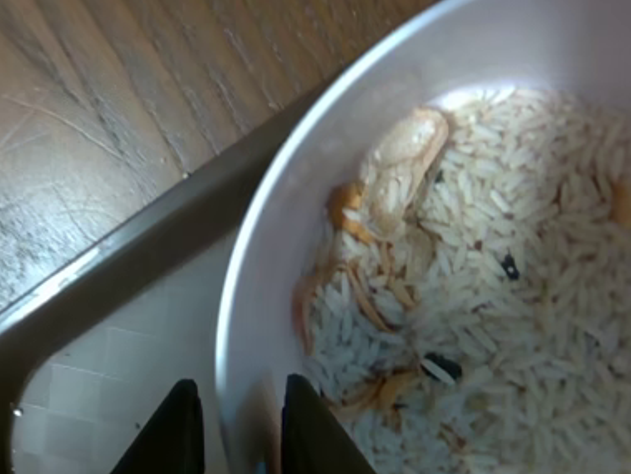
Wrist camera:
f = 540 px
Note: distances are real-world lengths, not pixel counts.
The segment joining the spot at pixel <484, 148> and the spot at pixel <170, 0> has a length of 0.076 metres.
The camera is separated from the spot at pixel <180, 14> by 0.119 metres.
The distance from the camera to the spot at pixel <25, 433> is 0.128 metres.
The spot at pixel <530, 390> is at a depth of 0.127 metres.
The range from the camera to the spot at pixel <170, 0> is 0.118 metres.
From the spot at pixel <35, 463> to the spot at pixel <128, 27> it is 0.111 metres.
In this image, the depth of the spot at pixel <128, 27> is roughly 0.118 metres.
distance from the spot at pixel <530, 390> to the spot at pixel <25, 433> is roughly 0.121 metres
